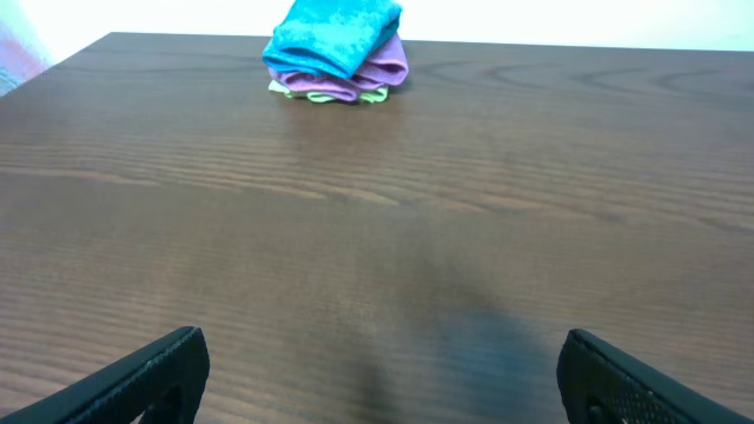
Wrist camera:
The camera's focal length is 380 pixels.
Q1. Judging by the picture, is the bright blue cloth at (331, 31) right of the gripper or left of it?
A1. Left

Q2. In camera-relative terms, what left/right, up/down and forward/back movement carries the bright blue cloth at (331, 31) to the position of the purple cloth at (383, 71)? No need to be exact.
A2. Right by 2 in, down by 1 in, forward by 1 in

